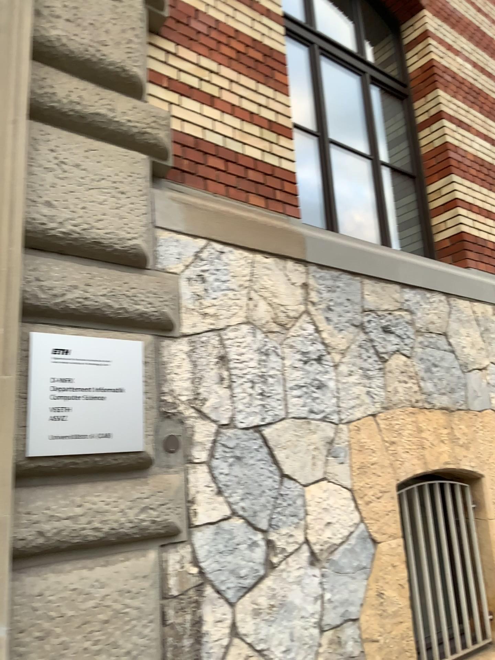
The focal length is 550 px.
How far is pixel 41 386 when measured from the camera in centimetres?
177

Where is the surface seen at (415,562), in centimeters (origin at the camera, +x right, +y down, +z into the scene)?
(92, 130, 297)

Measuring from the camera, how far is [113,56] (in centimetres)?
229

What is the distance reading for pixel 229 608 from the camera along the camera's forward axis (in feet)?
6.95

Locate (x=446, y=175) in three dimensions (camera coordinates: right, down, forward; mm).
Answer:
(1580, -1168, 4328)

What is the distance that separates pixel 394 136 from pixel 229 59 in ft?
6.74

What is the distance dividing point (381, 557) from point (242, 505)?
0.90 metres

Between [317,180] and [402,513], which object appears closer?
[402,513]

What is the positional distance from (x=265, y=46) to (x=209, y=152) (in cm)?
99

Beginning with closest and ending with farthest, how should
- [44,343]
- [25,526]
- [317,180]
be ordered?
[25,526] → [44,343] → [317,180]

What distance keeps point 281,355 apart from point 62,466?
45.7 inches

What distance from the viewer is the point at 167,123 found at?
8.05 feet

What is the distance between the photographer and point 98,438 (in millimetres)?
1857

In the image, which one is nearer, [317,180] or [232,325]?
[232,325]

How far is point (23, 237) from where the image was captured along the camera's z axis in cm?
188

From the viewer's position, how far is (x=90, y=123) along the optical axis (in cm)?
217

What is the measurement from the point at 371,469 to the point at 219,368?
3.42 feet

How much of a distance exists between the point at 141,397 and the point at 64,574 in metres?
0.62

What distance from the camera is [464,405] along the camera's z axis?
349 cm

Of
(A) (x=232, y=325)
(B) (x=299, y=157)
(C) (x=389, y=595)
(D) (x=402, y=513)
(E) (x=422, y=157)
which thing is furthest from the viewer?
(E) (x=422, y=157)

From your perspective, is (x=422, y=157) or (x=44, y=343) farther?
(x=422, y=157)

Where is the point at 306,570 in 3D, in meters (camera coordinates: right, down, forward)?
(0.27, 1.08, 2.40)

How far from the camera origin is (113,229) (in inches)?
82.8
